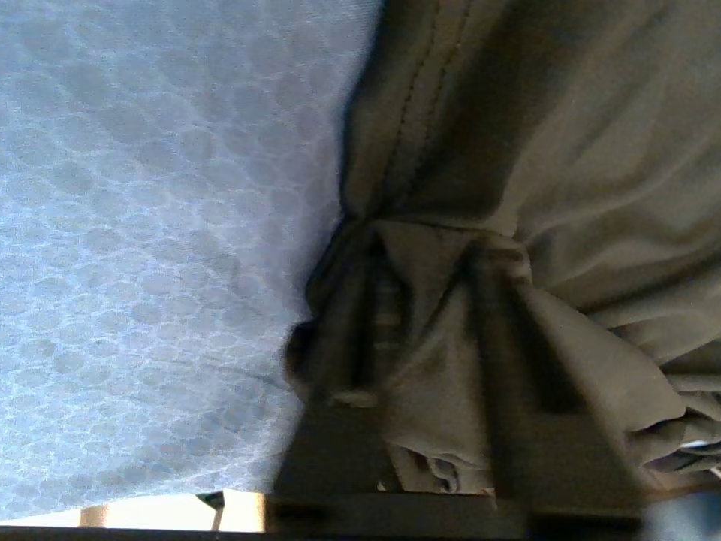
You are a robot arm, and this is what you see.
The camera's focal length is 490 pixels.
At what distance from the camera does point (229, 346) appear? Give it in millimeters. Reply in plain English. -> It's 134 millimetres away.
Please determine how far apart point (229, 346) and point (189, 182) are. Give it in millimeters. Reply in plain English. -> That's roughly 50 millimetres.
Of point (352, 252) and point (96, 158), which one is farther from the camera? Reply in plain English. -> I'd go with point (352, 252).
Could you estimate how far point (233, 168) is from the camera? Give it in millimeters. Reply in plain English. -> 103 millimetres.
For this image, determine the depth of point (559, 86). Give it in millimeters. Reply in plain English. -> Depth: 102 millimetres.
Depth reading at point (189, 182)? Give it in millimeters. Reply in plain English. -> About 102 millimetres from the camera.
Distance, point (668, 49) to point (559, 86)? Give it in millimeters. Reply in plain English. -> 37 millimetres
